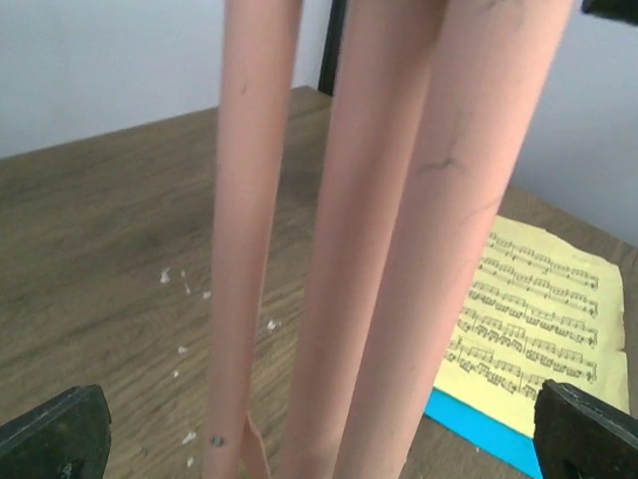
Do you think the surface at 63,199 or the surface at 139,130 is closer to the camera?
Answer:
The surface at 63,199 is nearer.
